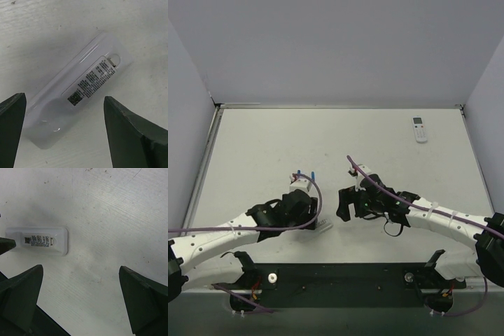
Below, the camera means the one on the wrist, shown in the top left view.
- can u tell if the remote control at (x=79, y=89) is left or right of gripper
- Right.
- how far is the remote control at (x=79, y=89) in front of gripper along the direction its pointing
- Around 3.0 cm.
